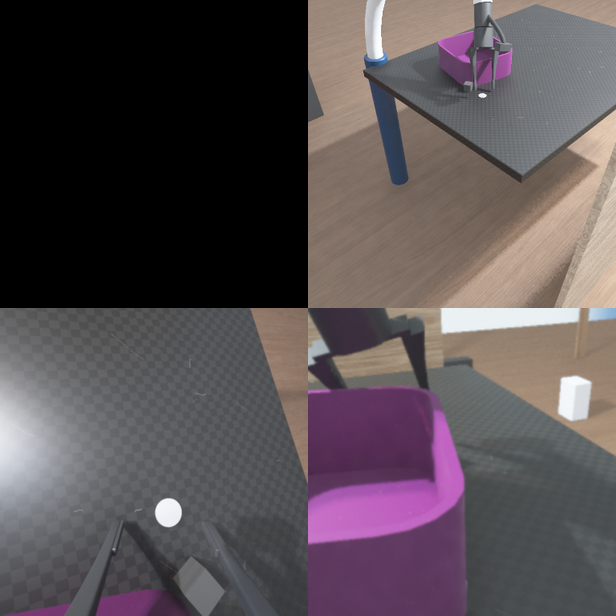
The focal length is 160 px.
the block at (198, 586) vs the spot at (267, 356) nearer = the block at (198, 586)
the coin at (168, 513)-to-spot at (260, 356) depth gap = 0.068 m
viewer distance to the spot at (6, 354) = 0.137 m
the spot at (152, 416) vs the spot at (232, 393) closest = the spot at (152, 416)
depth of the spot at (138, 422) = 0.157 m
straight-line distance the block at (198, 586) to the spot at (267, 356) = 1.627 m
